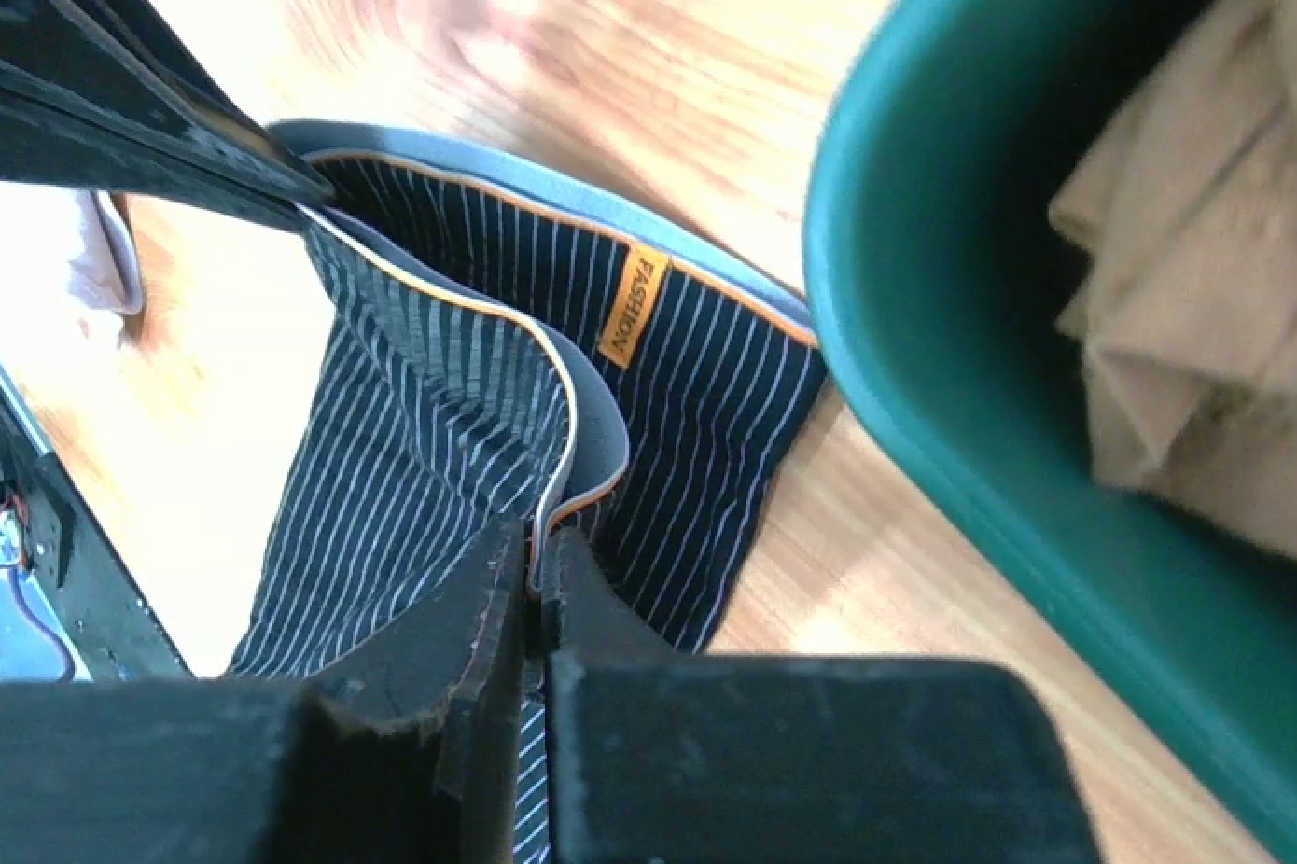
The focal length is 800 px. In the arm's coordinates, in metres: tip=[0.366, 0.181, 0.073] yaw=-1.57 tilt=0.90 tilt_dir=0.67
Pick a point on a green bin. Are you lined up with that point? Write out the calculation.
Green bin: pixel (1223, 635)
Going straight down, the gripper lands at: (687, 475)
Error right in the image ≈ 0.099 m
Error up in the image ≈ 0.015 m (measured parallel to the ground, though from here the point appears below the landing spot)
Image right, in the arm's axes = (cos(yaw), sin(yaw)) = (cos(-1.57), sin(-1.57)) = (0.001, -1.000)
Image up, in the arm's axes = (-sin(yaw), cos(yaw)) = (1.000, 0.001)
Move = error right · image right + error up · image up = 0.099 · (0.001, -1.000) + 0.015 · (1.000, 0.001) = (0.015, -0.099) m
Target = tip + move = (0.366, 0.181) + (0.015, -0.099) = (0.381, 0.082) m
Distance to move = √(0.015² + (-0.099)²) = 0.100 m
Lined up (within 0.02 m)? 0.100 ≥ 0.02, so no
